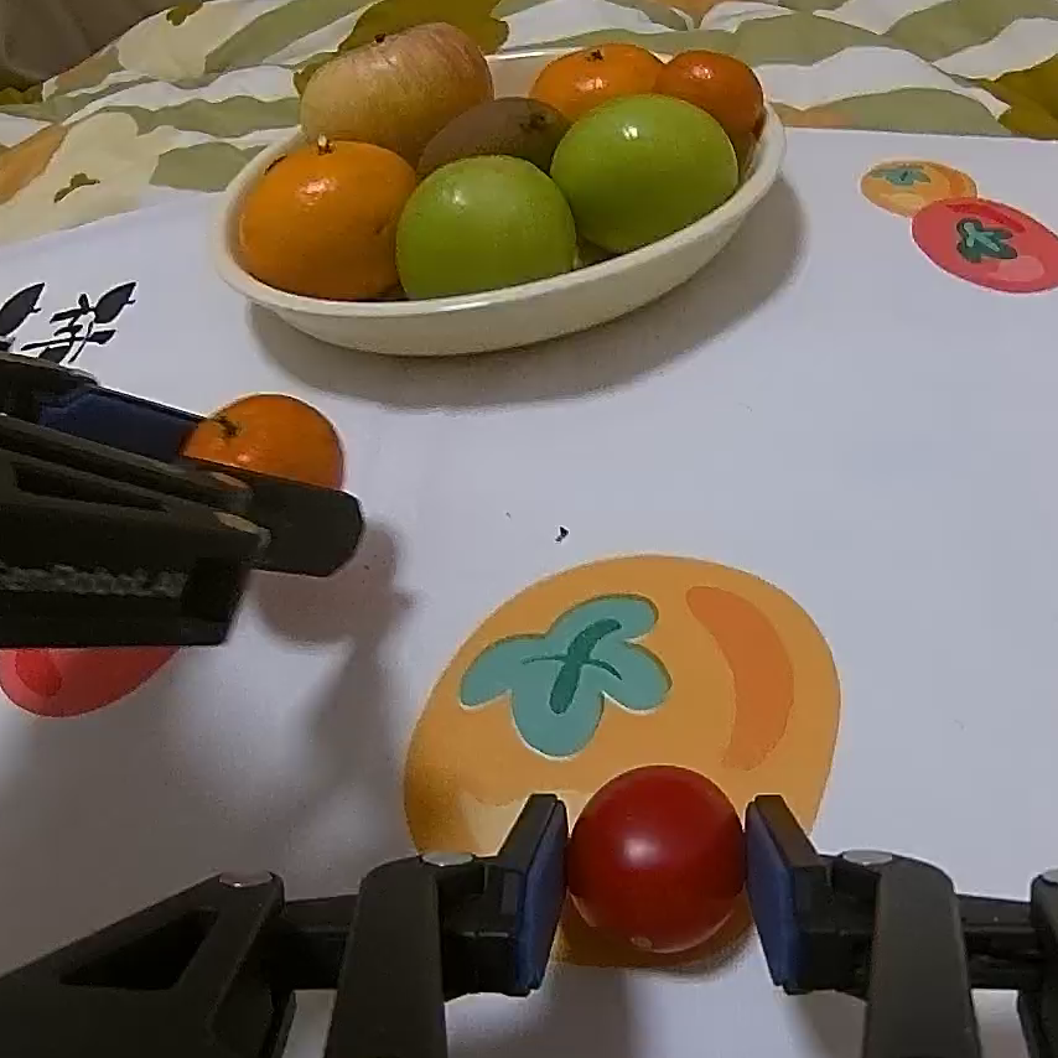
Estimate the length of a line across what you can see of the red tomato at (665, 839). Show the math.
Real size: about 2.8 cm
Edges: (622, 936), (696, 773)
Size in pixels = sqrt((696 - 622)^2 + (936 - 773)^2) = 179 px
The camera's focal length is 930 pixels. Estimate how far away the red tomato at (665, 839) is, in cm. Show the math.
Distance = focal length * real size / size in pixels = 930 * 2.8 / 179 = 14.5 cm
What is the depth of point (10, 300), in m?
0.338
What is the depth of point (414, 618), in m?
0.214
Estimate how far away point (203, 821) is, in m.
0.185
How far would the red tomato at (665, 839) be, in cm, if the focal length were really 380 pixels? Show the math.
Distance = focal length * real size / size in pixels = 380 * 2.8 / 179 = 5.9 cm
